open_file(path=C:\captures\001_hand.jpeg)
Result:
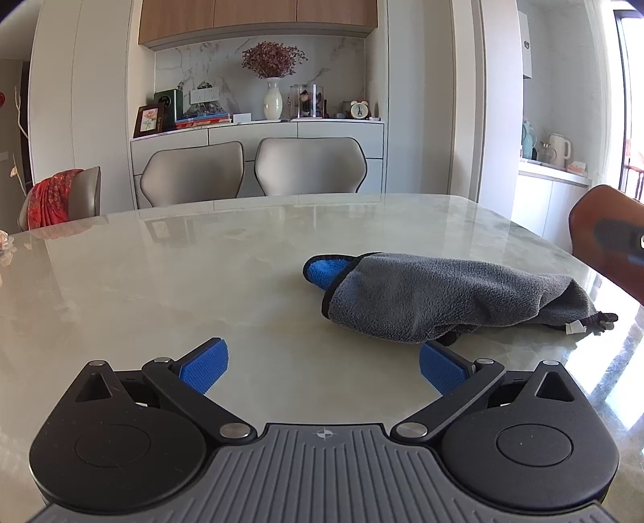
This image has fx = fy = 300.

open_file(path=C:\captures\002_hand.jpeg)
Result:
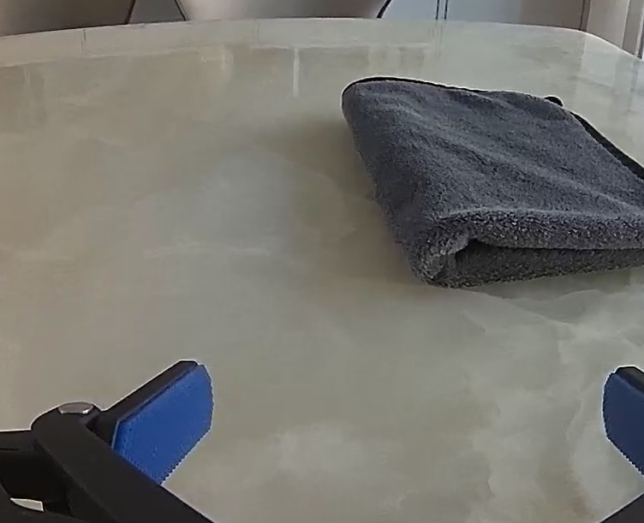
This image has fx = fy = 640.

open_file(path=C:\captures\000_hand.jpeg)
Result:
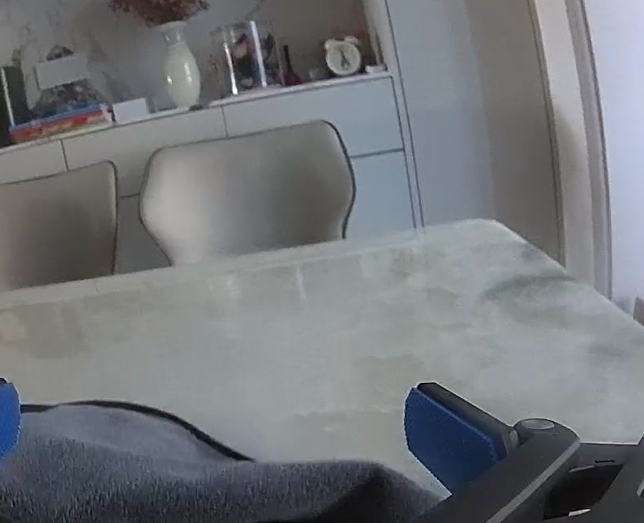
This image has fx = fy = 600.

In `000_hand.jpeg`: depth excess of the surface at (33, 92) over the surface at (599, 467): 163cm.
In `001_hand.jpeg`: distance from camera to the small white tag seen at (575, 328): 22cm.
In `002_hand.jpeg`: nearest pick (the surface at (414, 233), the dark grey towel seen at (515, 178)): The surface at (414, 233).
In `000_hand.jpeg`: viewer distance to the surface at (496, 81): 143cm.
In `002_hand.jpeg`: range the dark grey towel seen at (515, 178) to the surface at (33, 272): 22cm.
